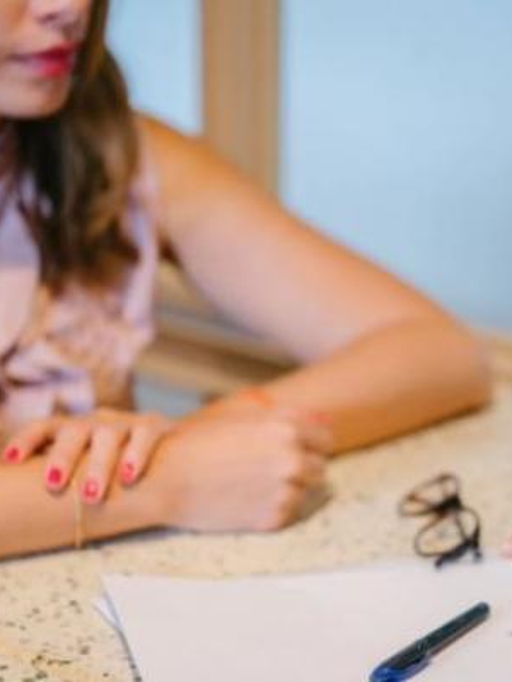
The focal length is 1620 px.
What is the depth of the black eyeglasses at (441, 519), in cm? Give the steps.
Edge pixels: (441, 472), (475, 561)
True size: about 7.3 cm
Size in pixels = sqrt((475 - 441)^2 + (561 - 472)^2) = 95 px
Distance from the camera = focal length * true size / size in pixels = 1620 * 7.3 / 95 = 124.5 cm
